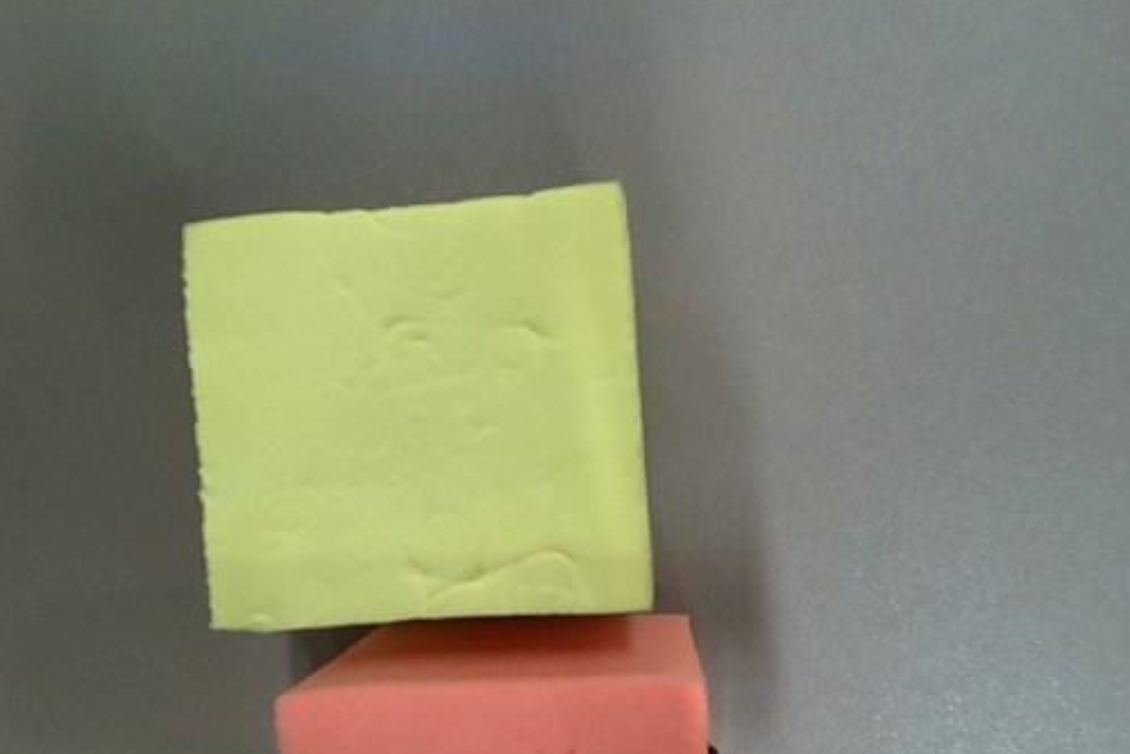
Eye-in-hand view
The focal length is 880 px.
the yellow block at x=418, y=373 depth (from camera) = 123 mm
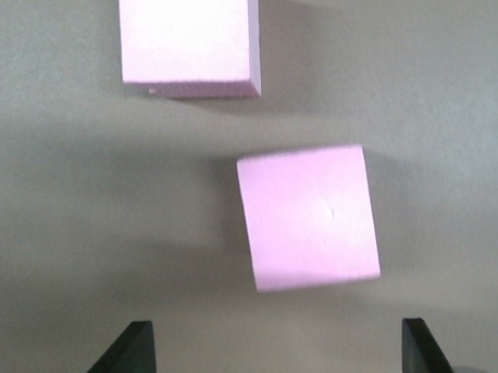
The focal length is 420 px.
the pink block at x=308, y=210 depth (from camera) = 200 mm
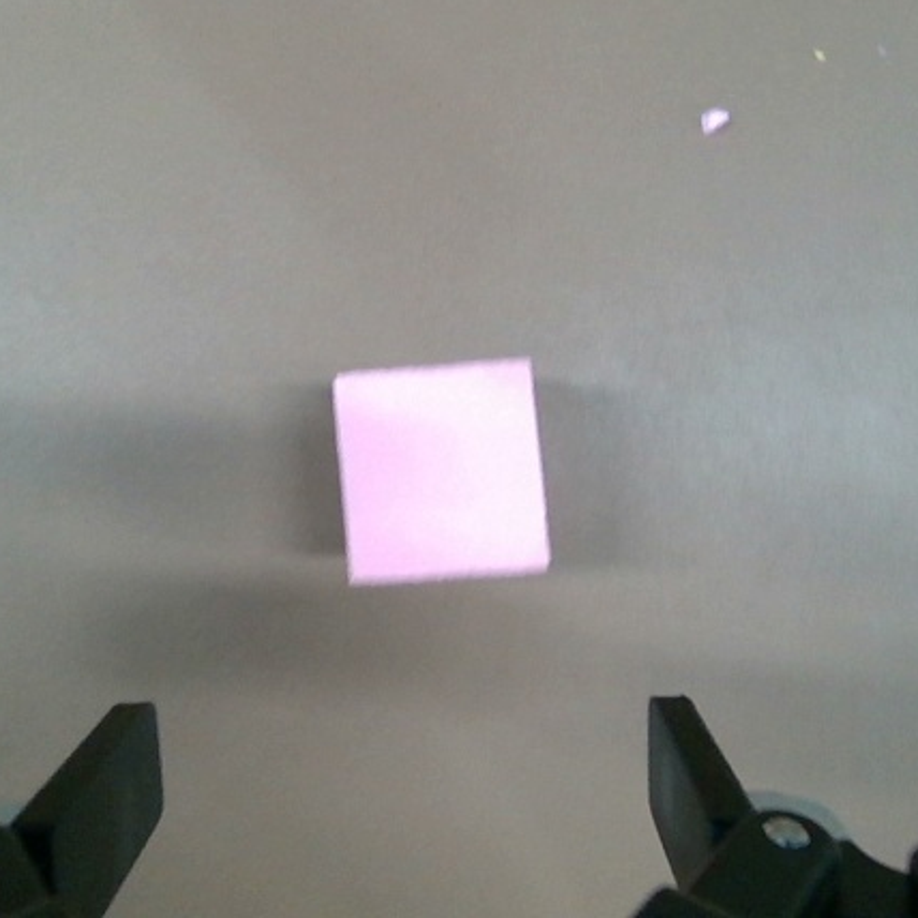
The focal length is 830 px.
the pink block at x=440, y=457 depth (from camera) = 254 mm
